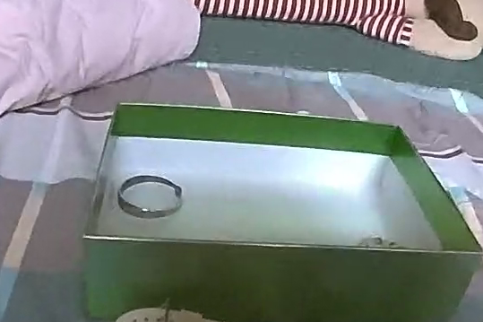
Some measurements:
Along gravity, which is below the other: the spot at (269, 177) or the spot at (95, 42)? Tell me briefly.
It's the spot at (269, 177).

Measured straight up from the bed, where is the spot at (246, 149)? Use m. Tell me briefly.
Its height is 0.030 metres.

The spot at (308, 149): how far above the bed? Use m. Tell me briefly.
It's 0.034 metres up.

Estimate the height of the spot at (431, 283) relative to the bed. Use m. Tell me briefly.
Its height is 0.043 metres.

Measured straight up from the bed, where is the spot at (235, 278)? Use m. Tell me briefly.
Its height is 0.043 metres.

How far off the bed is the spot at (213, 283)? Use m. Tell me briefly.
Its height is 0.038 metres.

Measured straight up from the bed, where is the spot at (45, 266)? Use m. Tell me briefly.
It's 0.000 metres up.

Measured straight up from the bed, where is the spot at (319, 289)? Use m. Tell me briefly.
Its height is 0.035 metres.

